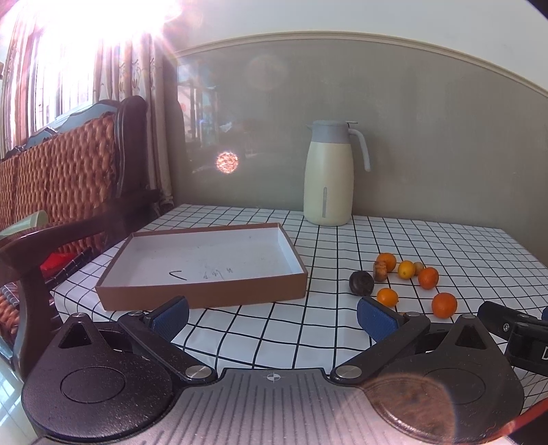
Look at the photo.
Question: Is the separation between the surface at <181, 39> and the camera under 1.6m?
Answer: yes

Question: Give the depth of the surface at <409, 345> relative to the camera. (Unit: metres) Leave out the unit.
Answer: 0.072

